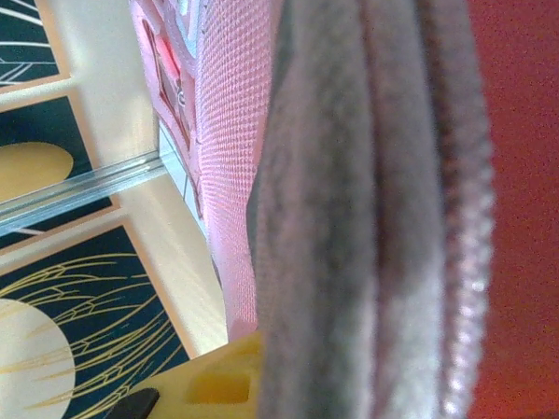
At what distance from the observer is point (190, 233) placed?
0.732 meters

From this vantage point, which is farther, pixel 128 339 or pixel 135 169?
pixel 135 169

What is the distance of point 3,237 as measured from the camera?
63.5cm

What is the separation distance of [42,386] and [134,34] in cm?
55.2

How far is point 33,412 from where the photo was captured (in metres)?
0.560

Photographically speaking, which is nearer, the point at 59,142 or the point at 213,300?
the point at 59,142

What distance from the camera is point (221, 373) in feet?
0.231

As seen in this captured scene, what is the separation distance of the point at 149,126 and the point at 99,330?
367 millimetres

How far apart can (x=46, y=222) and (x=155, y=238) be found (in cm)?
19.6

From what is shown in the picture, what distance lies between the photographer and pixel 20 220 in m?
0.643

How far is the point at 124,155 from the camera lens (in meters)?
0.694

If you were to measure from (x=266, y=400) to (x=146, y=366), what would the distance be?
0.657 metres

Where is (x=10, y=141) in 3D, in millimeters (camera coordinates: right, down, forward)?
(-386, -98, 519)

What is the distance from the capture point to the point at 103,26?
431 millimetres

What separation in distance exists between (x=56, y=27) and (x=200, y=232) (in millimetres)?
425

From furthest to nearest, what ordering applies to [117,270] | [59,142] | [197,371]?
[117,270]
[59,142]
[197,371]

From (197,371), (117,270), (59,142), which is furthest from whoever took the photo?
(117,270)

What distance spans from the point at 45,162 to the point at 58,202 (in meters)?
0.096

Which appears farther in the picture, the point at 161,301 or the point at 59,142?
the point at 161,301

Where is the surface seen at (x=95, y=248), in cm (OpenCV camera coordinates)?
(-34.1, 7.3, 67.4)

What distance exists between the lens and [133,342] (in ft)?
2.083

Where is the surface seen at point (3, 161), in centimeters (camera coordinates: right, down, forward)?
(-41.7, -7.2, 54.6)

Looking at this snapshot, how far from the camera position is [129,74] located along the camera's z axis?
51.8 centimetres
